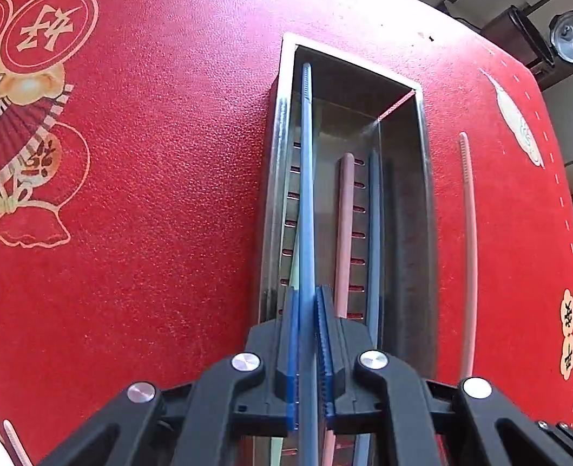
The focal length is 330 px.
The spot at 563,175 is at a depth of 35.0 centimeters.
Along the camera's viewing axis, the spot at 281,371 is 7.5 centimeters out.
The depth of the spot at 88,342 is 13.4 centimeters.
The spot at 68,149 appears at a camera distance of 14.5 centimeters.
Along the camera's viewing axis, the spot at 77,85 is 15.1 centimeters out.
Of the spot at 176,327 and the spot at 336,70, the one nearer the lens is the spot at 176,327.
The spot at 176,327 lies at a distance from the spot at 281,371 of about 9.3 centimeters.
